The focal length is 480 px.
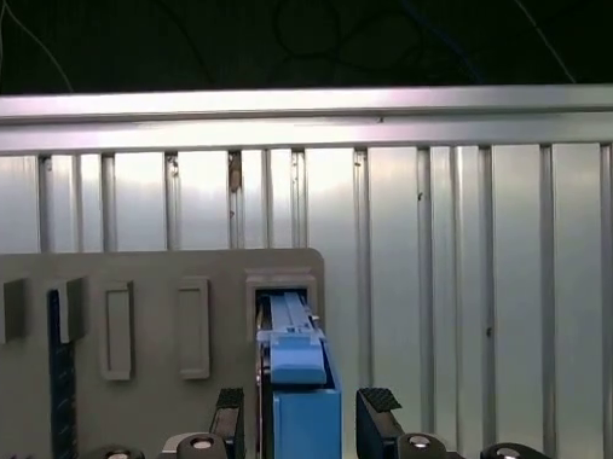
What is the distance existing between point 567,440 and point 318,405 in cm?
25.5

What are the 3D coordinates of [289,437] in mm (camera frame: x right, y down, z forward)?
(-5, 63, 144)

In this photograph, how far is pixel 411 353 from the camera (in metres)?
0.313

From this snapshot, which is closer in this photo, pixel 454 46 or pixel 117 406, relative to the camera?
pixel 117 406

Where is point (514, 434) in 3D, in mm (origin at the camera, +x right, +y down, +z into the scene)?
(134, 132, 319)

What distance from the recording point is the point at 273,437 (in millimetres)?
145

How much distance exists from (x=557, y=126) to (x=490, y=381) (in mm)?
170

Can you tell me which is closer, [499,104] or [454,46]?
[499,104]

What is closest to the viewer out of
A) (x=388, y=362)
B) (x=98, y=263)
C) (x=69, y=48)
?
(x=98, y=263)

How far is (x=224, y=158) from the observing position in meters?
0.300

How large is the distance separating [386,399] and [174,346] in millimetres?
175

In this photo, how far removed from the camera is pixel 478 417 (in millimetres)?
317

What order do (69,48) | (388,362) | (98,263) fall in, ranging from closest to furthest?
(98,263), (388,362), (69,48)

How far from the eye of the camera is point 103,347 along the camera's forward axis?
277mm

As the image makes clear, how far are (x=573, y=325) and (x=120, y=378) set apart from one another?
11.31 inches

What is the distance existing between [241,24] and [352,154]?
925mm

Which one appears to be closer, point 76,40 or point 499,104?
point 499,104

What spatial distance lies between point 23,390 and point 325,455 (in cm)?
22.9

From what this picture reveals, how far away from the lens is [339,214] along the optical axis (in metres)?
0.307

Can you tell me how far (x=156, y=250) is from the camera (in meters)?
0.290

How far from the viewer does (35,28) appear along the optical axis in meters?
1.071

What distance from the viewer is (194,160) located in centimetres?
29.8

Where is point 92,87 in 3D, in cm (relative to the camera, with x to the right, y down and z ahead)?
(-50.2, -33.4, 108.5)
